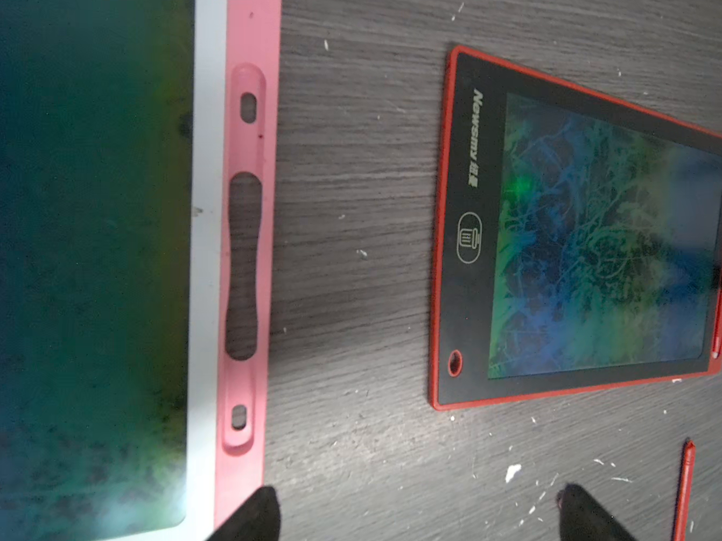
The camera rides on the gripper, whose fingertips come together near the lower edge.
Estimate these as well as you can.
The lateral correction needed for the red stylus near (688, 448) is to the right.
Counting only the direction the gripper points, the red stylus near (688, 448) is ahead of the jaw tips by 12 cm.
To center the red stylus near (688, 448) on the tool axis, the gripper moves 19 cm right and 10 cm down.
